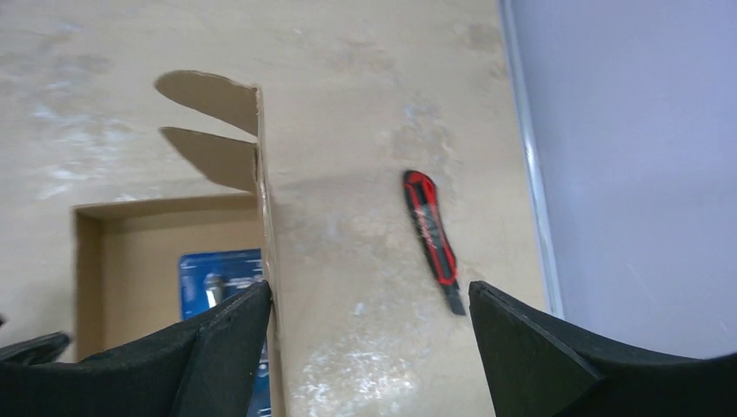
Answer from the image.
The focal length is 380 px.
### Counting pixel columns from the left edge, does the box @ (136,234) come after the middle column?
No.

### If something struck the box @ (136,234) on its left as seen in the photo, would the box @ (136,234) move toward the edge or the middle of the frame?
The middle.

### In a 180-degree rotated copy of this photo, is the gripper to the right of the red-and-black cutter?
Yes.

